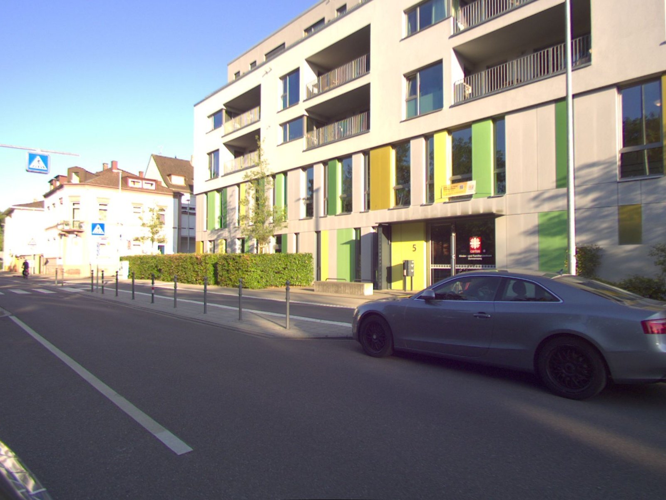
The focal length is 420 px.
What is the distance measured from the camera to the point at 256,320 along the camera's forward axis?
36.5 ft

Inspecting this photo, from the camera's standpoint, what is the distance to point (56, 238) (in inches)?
1827

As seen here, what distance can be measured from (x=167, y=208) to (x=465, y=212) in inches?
1643

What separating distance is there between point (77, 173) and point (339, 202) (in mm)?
35350

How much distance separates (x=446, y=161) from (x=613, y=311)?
13.8m

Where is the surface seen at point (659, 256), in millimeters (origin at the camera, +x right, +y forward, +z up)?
(7098, 9039, -148)

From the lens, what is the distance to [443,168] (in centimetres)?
1739

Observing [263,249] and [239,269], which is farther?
[263,249]

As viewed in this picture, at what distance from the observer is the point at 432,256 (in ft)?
58.9

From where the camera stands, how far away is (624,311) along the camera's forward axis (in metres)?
4.26

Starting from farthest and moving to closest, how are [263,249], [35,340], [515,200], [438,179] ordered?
[263,249] → [438,179] → [515,200] → [35,340]

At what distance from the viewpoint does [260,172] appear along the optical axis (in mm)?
22473

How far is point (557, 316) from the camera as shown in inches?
179

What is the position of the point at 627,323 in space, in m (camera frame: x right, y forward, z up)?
(2.97, 4.20, -0.72)

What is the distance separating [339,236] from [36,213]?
70627 mm

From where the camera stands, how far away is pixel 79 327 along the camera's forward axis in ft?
32.4

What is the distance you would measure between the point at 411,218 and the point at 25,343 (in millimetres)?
14512

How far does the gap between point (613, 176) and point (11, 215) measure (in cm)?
8581

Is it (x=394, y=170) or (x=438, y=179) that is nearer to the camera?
(x=438, y=179)

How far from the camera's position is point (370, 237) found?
66.5 ft

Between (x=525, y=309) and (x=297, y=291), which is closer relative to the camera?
(x=525, y=309)

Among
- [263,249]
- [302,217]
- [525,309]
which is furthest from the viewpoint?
[302,217]

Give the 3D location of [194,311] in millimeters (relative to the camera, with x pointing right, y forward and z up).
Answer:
(-4505, 13492, -1944)
